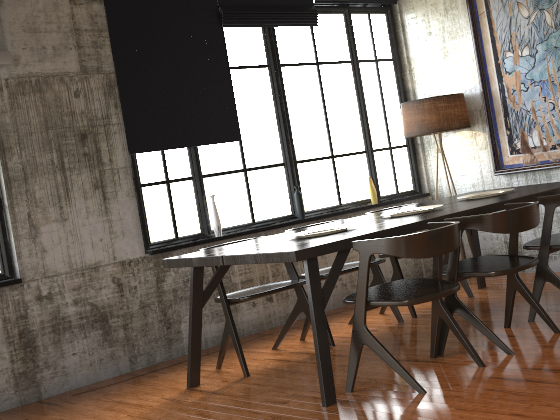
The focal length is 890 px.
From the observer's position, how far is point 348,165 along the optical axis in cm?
984

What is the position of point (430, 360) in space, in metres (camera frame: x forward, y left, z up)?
(6.33, -1.08, -1.08)

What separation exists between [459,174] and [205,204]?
3152 mm

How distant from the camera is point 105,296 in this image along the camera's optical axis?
7.86 metres

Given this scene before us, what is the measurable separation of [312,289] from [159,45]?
142 inches

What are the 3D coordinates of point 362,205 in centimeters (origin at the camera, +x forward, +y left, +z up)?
(987, -92, 5)

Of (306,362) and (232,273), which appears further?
(232,273)

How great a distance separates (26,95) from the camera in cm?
756

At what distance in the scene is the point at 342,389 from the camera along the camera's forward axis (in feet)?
19.6

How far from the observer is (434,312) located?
625 centimetres

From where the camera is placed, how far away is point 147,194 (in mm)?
8294

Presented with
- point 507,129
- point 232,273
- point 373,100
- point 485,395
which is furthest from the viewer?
point 373,100

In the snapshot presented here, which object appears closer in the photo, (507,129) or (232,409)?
(232,409)

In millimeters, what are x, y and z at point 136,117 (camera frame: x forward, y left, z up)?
(8184, 1294, 843)

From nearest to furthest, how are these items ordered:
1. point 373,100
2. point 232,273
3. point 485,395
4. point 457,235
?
point 485,395 → point 457,235 → point 232,273 → point 373,100

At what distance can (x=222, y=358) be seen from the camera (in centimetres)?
732

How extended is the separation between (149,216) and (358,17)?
3575mm

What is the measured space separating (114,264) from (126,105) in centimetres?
143

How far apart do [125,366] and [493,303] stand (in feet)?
11.0

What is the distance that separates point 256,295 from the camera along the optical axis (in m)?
6.96

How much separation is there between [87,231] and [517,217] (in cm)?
372

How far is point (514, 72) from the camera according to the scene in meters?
9.18

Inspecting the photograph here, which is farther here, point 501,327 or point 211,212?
point 211,212
